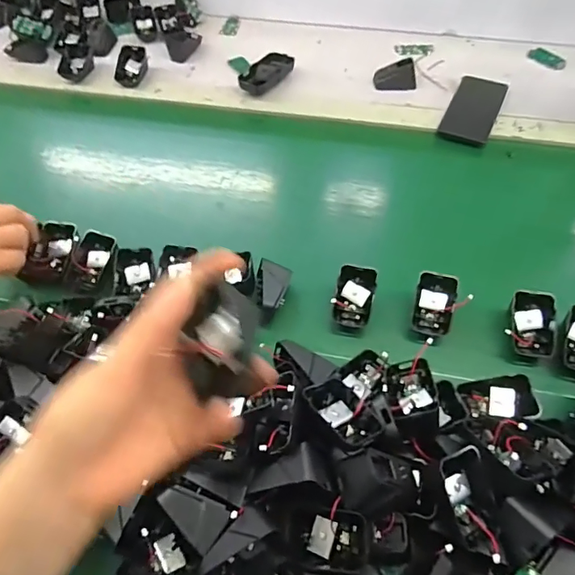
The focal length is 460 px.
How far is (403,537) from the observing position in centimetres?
37.5

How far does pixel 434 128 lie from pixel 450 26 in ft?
1.37

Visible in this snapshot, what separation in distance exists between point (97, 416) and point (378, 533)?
10.72 inches

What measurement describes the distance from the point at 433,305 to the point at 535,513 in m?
0.22

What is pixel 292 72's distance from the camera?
0.80m

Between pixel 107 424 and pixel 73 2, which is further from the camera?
pixel 73 2

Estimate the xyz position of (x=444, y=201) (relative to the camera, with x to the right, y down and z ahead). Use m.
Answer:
(0.256, -0.140, 0.748)

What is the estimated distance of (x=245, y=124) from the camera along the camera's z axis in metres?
0.82

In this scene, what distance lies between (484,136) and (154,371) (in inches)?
25.20

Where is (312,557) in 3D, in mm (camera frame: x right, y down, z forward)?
(20, 220, 372)

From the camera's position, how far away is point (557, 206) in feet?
2.23

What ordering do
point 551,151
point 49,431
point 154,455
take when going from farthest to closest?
point 551,151 → point 154,455 → point 49,431

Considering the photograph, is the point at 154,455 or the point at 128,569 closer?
the point at 154,455

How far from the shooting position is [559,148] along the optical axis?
64.5cm

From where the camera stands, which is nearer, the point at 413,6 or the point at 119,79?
the point at 119,79

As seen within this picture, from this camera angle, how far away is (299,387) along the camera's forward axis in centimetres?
40.6

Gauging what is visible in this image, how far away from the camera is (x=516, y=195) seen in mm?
688

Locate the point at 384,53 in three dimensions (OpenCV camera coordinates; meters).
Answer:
(0.176, -0.427, 0.839)

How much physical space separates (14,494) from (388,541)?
0.936 ft

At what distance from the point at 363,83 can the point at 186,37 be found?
1.129 ft

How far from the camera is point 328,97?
0.77 m

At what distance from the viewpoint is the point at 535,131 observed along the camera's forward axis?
2.299ft

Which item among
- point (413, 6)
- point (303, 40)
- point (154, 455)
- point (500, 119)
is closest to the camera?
point (154, 455)
